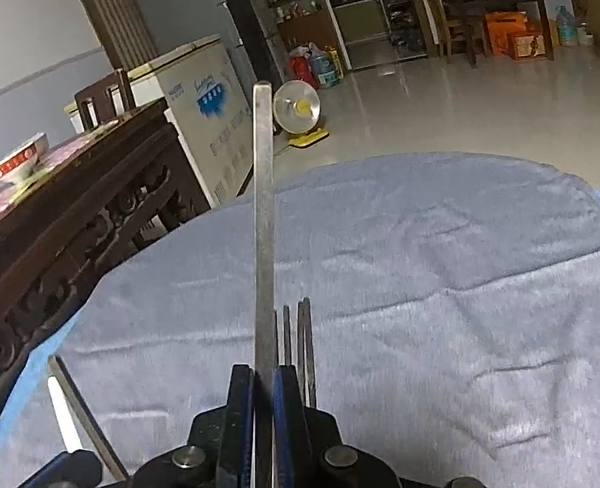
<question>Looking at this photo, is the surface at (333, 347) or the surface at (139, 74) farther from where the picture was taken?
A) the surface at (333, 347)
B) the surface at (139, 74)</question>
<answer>B)</answer>
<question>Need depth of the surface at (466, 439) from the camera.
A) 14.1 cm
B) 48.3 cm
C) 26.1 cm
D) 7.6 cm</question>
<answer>C)</answer>
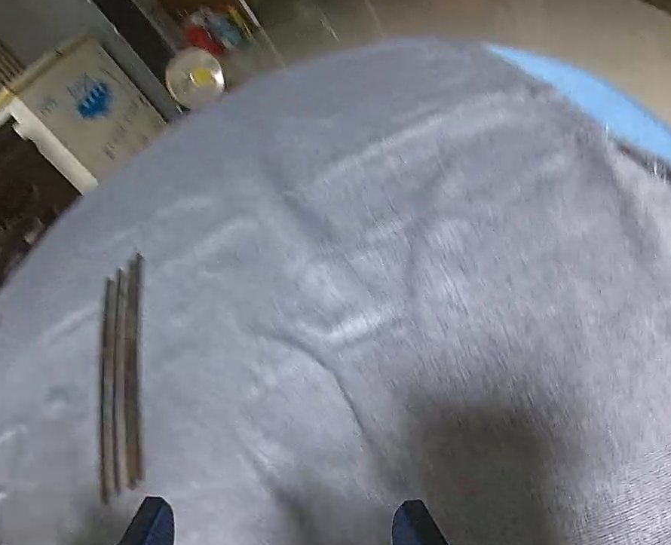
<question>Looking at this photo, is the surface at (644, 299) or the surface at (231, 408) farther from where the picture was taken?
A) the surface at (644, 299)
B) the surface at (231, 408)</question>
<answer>B)</answer>
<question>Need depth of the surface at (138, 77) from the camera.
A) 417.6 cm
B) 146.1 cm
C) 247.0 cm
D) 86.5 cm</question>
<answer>C)</answer>
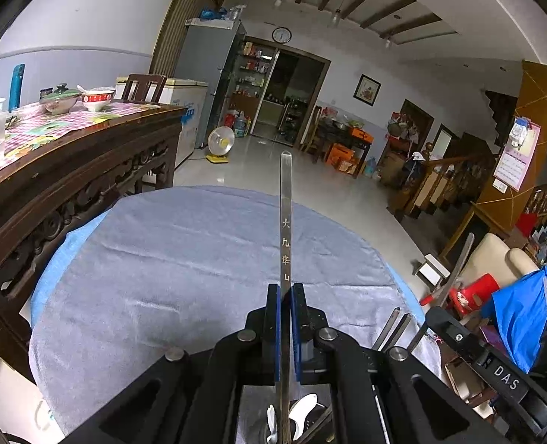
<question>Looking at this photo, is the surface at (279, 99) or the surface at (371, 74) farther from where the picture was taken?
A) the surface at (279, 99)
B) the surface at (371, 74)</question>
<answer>A)</answer>
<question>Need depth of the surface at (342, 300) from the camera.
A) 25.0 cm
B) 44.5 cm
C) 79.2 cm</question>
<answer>B)</answer>
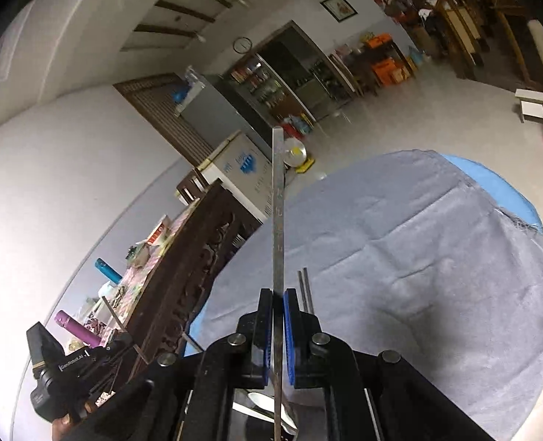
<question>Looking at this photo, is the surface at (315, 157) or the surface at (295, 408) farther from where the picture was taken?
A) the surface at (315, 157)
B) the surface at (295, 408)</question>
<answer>A)</answer>
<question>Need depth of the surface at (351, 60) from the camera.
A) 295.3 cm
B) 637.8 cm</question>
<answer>A)</answer>
